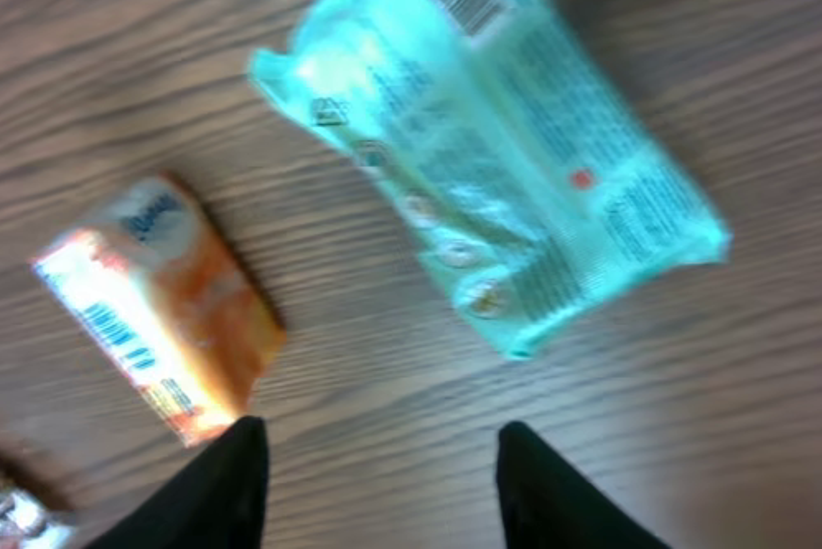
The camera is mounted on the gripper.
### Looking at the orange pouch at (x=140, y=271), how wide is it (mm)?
50 millimetres

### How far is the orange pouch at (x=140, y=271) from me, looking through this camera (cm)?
14.9 centimetres

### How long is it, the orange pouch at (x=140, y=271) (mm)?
71 millimetres

